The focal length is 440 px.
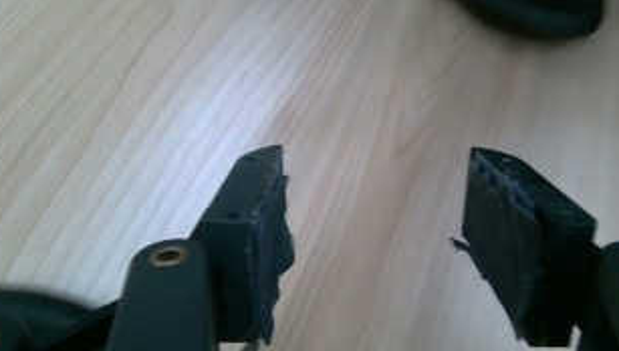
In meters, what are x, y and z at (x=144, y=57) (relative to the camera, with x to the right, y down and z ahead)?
(-0.074, -0.053, 0.202)

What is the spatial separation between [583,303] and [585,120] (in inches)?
7.84

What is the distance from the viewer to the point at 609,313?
0.208 feet

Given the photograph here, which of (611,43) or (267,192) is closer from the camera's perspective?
(267,192)

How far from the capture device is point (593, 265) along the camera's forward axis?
0.232ft

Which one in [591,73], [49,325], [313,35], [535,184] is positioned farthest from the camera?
[591,73]

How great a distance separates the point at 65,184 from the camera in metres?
0.174

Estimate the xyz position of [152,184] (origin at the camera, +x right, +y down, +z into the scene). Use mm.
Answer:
(-63, 4, 179)

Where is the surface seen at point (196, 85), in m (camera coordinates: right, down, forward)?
(-0.051, -0.041, 0.201)

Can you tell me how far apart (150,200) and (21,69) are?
8.1 cm

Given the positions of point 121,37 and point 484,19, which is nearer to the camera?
point 121,37

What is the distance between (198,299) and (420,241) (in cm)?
14.2

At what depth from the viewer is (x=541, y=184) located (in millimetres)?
84

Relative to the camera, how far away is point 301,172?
192mm

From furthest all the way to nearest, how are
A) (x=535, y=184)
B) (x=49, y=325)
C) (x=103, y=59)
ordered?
(x=103, y=59), (x=49, y=325), (x=535, y=184)

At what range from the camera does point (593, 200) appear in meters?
0.214

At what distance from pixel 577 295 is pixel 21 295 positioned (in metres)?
0.159

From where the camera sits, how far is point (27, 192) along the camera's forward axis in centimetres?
17.0

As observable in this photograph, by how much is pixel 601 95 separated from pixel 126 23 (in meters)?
0.259

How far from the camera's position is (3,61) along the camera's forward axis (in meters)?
0.190

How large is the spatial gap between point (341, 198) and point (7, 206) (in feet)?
0.421

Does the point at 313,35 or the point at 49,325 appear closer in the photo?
the point at 49,325

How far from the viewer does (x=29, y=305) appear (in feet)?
0.462
